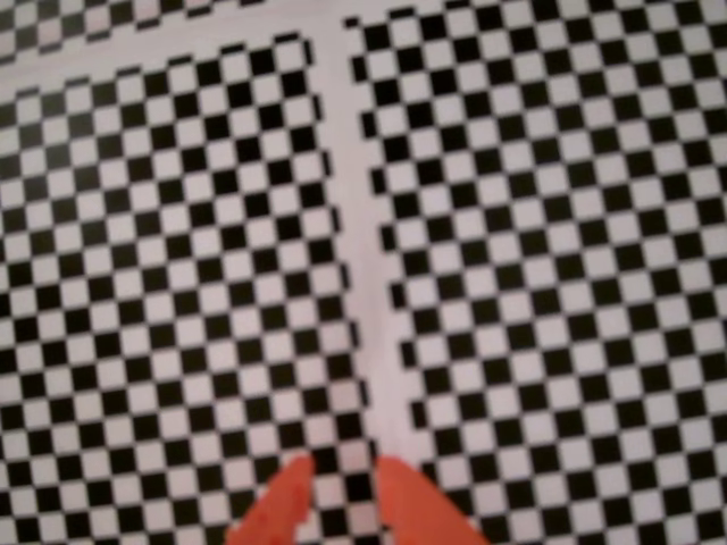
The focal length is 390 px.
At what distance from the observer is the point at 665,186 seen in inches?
3.62

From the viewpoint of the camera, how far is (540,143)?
0.09 m

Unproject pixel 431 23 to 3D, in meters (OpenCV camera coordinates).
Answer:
(0.017, -0.060, 0.094)

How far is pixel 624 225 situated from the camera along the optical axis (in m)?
0.09

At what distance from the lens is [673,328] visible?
0.296 ft

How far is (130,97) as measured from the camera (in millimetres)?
94

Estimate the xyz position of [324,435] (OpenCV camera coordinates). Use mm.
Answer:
(-9, 36, 91)

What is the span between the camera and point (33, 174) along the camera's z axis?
9.4cm

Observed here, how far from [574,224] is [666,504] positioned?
68 mm

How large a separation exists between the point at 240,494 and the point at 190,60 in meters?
0.10

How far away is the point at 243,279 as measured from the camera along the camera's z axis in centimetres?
9.3

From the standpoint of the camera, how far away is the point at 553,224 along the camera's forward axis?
9.2 cm

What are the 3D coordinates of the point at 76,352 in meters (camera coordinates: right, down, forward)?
(-0.067, 0.017, 0.093)

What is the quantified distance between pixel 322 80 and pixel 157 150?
4.3cm

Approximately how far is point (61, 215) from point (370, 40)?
85mm

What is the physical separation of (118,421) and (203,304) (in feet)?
0.11

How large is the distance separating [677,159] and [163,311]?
125 millimetres

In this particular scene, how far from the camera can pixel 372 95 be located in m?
0.09
